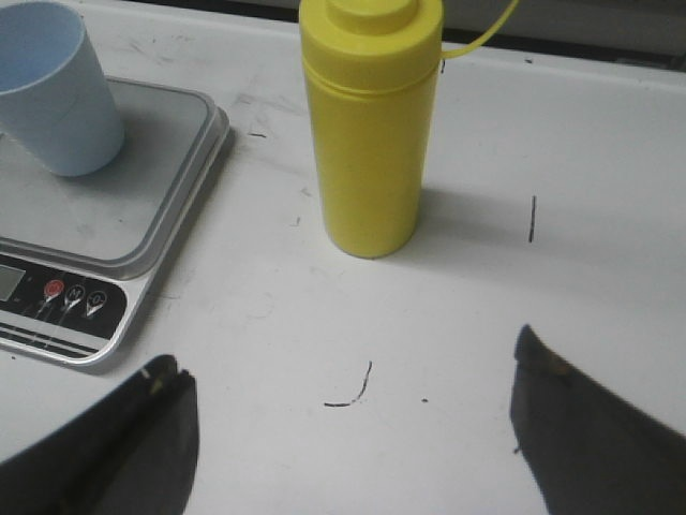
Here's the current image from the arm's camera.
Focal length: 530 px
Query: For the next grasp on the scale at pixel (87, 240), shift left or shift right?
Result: From what I can see, left.
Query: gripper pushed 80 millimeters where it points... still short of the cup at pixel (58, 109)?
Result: Yep.
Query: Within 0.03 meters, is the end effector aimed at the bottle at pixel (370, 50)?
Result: Nope.
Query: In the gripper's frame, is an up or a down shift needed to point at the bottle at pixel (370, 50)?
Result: To aim directly at the bottle at pixel (370, 50), the end effector must shift, in its own frame, up.
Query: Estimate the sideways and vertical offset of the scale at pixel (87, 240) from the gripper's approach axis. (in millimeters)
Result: To center the scale at pixel (87, 240) on the tool axis, the gripper moves 155 millimeters to the left and 38 millimeters down.
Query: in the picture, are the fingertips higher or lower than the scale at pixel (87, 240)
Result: The fingertips are lower in the picture.
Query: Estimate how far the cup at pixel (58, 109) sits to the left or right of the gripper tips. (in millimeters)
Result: Roughly 155 millimeters to the left for the cup at pixel (58, 109).
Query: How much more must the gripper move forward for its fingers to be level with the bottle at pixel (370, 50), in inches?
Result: 4.8 inches or so.
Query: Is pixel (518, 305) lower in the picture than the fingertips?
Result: Nope.
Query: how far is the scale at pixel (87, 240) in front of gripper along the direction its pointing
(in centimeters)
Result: About 20.0 centimeters, forward only.
